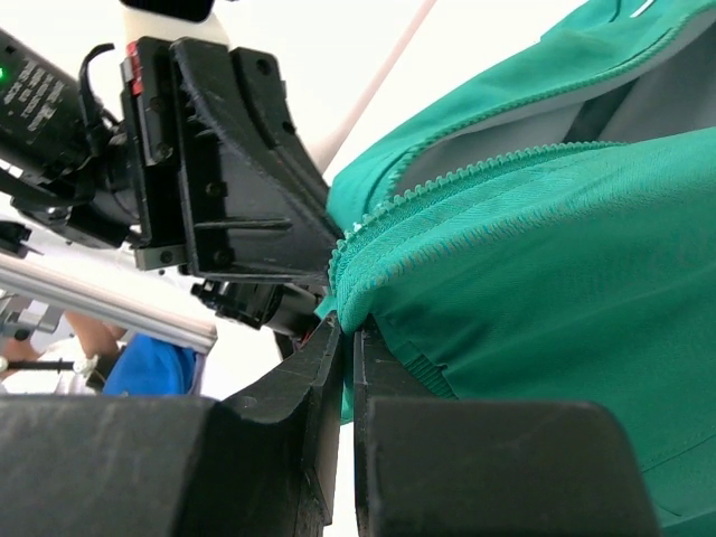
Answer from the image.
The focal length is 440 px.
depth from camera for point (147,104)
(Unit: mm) I'd say 180mm.
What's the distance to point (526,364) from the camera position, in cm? It's about 14.8cm away.
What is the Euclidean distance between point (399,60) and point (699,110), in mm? The distance is about 537mm.
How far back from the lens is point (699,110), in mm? Somewhere near 278mm.
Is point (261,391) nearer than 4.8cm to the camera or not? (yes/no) No.
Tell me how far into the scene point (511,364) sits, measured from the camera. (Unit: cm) 14.7cm, roughly.
